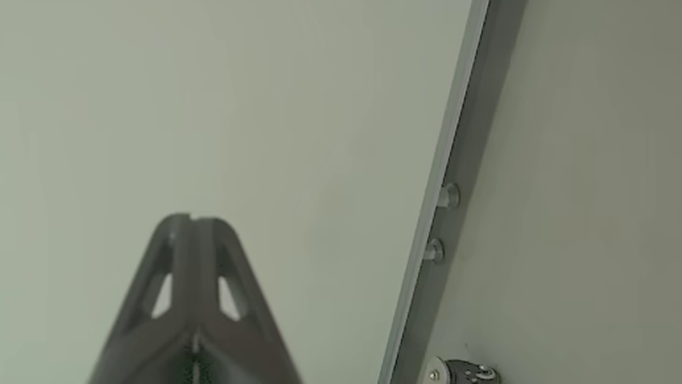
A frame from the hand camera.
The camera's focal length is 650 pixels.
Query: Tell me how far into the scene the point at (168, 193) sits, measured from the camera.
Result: Roughly 30.0 in
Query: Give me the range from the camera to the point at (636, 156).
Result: Roughly 26.9 in
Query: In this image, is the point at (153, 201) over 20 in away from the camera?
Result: Yes
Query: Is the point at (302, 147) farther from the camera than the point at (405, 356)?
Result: No
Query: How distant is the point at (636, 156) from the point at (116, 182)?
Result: Roughly 20.8 in
